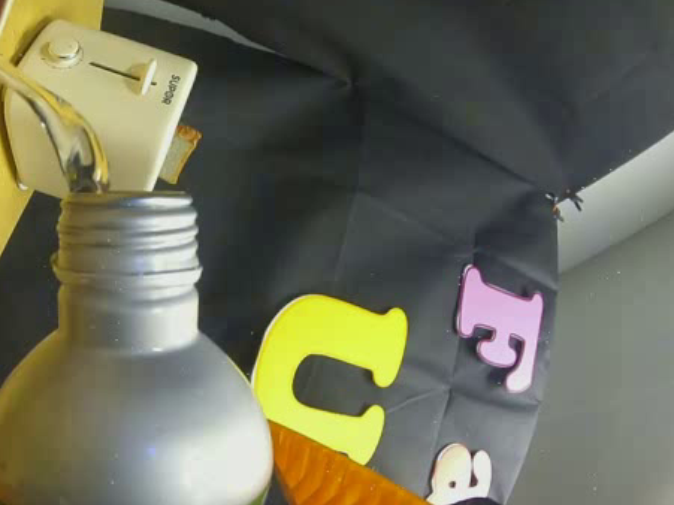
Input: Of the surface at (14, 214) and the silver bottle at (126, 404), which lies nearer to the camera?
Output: The silver bottle at (126, 404).
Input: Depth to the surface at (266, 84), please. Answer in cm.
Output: Maybe 90.9 centimetres.
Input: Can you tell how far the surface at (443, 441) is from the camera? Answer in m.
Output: About 0.952 metres.
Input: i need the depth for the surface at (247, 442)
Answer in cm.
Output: Roughly 9.7 centimetres from the viewpoint.
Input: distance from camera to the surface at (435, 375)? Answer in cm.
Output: The depth is 96.5 centimetres.
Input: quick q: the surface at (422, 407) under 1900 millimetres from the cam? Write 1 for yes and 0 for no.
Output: 1
